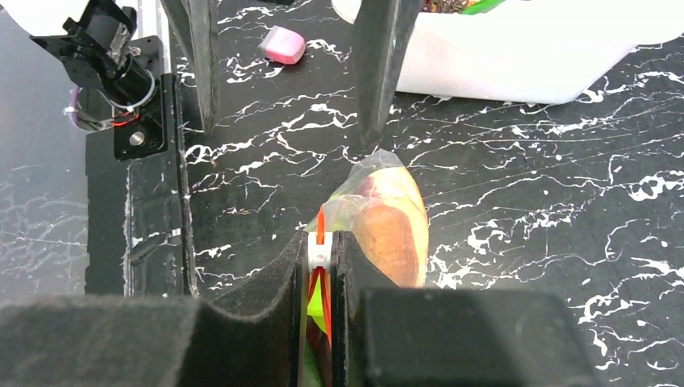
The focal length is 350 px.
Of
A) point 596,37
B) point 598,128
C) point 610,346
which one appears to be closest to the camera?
point 596,37

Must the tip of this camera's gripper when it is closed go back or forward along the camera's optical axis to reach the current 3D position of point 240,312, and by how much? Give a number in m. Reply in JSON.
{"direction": "back", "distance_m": 0.080}

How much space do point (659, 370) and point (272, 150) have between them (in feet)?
1.524

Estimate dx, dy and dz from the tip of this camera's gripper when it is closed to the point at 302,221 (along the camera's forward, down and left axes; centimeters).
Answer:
(26.0, 1.1, 3.9)

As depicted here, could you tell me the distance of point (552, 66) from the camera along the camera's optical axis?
0.352 metres

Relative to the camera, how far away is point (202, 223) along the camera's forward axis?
41.9 cm

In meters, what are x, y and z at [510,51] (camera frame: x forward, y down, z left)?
(0.335, -0.141, -0.162)

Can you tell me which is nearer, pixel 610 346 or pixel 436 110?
pixel 610 346

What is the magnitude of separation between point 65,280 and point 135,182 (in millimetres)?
137

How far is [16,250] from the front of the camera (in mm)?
429

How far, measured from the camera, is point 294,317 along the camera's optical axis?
0.081m

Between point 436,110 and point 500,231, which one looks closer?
point 500,231

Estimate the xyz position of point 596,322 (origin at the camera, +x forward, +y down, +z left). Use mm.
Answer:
(348, 127, -255)

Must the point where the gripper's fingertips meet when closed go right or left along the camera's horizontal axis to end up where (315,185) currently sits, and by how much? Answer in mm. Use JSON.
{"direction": "left", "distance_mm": 24}

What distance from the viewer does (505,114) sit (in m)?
0.433

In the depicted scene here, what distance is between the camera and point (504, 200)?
0.397m

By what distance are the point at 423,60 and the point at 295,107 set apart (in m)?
0.174

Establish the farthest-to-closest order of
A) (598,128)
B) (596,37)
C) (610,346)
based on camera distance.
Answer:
(598,128), (610,346), (596,37)

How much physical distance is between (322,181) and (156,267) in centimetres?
21.9

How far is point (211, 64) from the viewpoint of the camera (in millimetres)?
120

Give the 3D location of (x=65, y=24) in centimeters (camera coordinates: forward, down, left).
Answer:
(33.8, -16.9, 27.0)

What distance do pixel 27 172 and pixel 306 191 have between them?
15.17 inches

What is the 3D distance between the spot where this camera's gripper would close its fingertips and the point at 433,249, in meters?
0.263

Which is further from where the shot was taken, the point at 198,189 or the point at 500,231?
the point at 198,189

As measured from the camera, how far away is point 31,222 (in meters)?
0.440

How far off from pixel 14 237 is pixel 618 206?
72.1cm

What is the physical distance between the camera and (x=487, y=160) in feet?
1.362
